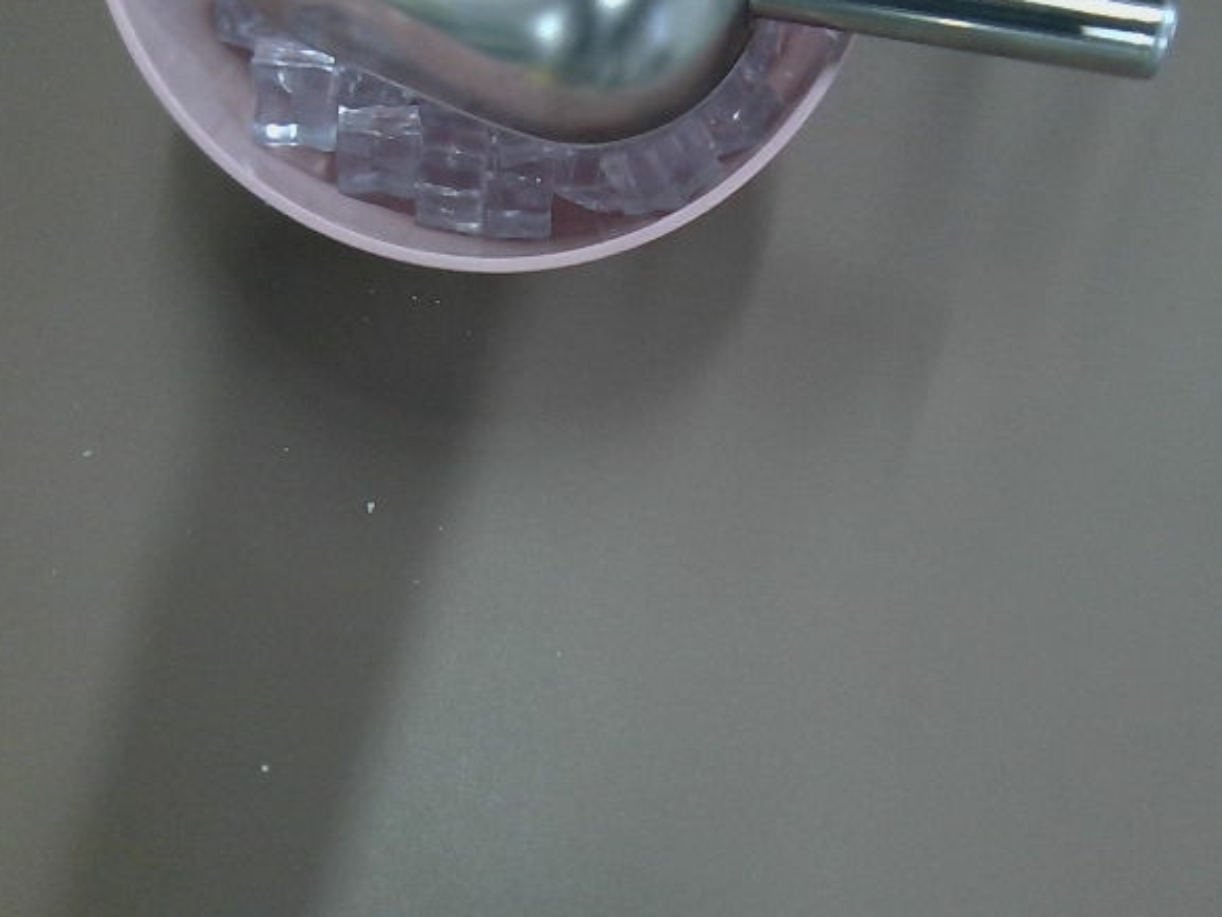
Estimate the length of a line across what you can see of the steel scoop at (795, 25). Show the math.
Physical size ≈ 22.2 cm
Endpoints: (280, 25), (1174, 25)
Size in the image = 1174 − 280 = 894 px
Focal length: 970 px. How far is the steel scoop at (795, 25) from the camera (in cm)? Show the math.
Distance from the camera = focal length × physical size / size in the image = 970 × 22.2 / 894 = 24.1 cm
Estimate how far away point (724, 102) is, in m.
0.262
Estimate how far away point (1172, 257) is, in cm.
34.1
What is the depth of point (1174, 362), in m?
0.342
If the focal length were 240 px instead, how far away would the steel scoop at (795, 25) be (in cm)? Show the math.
Distance from the camera = focal length × physical size / size in the image = 240 × 22.2 / 894 = 6.0 cm
